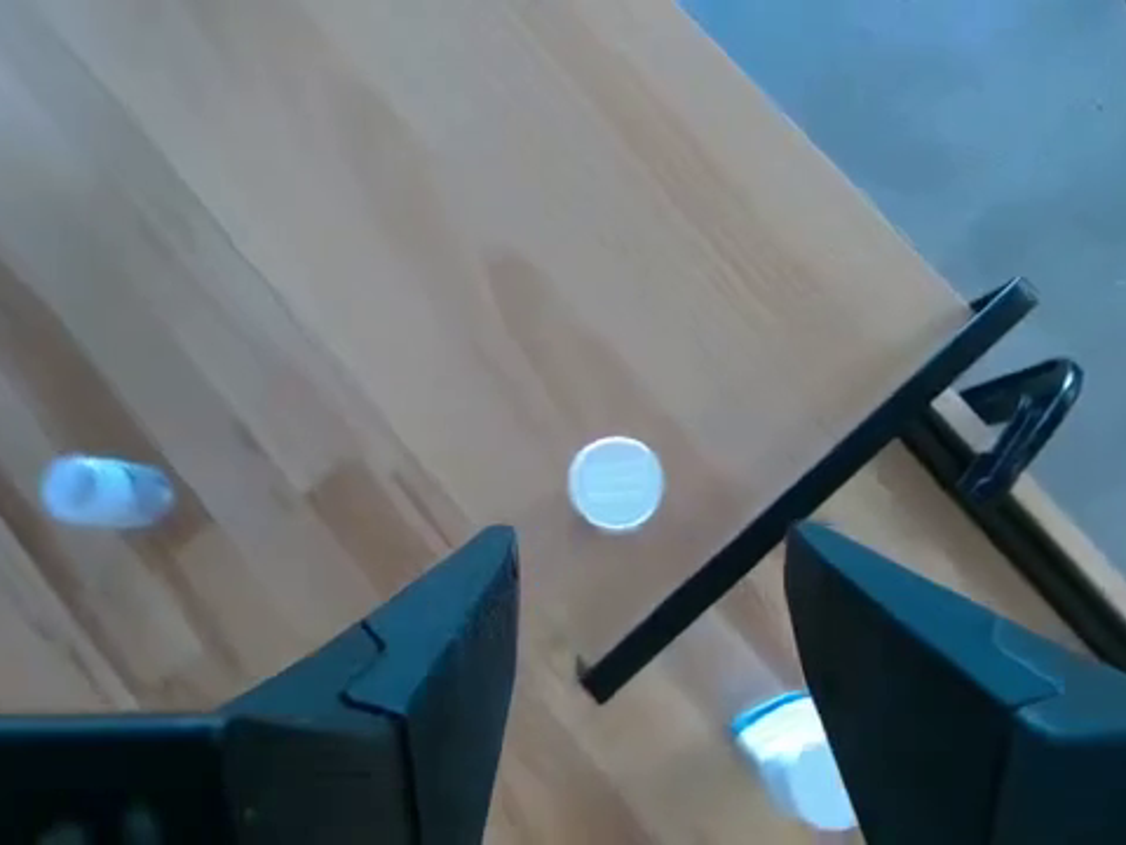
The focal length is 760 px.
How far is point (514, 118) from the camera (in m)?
0.297
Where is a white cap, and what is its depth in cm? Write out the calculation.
Location: (615, 480)
Endpoints: (568, 484), (662, 484)
Size in the image = 662 - 568 = 94 px
Real size ≈ 2.6 cm
Depth = focal length × real size / size in the image = 760 × 2.6 / 94 = 21.0 cm
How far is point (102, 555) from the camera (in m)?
0.406
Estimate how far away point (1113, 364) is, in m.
1.351
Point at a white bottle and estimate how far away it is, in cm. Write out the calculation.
Location: (99, 491)
Endpoints: (42, 485), (175, 501)
Size in the image = √((175 - 42)² + (501 - 485)²) = 134 px
Real size ≈ 6.5 cm
Depth = focal length × real size / size in the image = 760 × 6.5 / 134 = 36.9 cm
